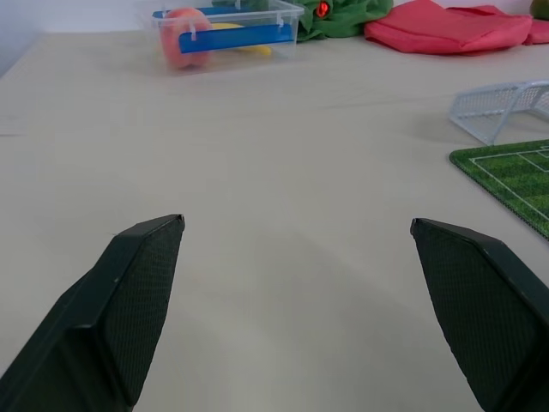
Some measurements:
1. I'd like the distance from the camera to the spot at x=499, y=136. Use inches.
12.0 inches.
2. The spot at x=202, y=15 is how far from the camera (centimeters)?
41.3 centimeters.
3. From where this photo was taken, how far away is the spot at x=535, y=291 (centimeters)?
6.1 centimeters.
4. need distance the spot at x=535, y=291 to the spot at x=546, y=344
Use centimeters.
0.9 centimeters.
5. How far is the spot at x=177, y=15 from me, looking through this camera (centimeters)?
42.8 centimeters.
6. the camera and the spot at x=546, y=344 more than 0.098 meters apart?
No.
